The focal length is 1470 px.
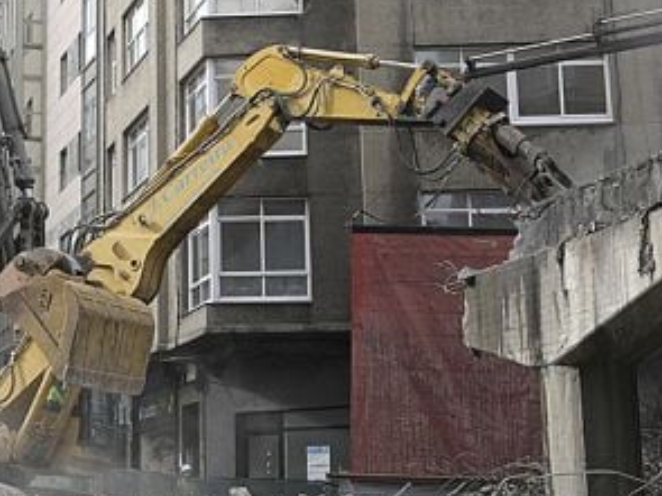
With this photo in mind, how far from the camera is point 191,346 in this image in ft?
85.2

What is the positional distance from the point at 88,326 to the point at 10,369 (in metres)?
2.85

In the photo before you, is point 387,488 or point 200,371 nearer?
point 387,488

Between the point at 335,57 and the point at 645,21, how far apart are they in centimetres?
380

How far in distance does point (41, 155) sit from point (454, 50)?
19918mm

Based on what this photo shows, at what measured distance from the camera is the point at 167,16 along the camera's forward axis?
2811 cm

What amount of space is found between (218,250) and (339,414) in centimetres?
338

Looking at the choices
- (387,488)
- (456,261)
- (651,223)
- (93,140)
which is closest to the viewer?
(651,223)

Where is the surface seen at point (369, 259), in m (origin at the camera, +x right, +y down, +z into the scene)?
(0.53, 0.17, 23.18)

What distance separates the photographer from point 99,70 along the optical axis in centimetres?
3295

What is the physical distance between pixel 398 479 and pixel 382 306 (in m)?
3.71

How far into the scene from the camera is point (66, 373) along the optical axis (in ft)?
46.9

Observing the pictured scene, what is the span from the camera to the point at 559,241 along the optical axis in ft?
43.7

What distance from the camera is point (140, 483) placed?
19338mm

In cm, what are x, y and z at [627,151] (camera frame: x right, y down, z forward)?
(463, -155, 2538)

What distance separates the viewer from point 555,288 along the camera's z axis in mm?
13147

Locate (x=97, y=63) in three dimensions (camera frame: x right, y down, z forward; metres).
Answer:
(-5.27, -4.20, 33.28)

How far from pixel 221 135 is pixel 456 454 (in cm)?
737

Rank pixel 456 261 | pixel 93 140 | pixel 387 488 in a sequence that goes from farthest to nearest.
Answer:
pixel 93 140
pixel 456 261
pixel 387 488

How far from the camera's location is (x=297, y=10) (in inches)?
1043

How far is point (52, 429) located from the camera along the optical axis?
55.7ft

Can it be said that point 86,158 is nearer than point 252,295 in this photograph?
No

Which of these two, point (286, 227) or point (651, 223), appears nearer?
point (651, 223)
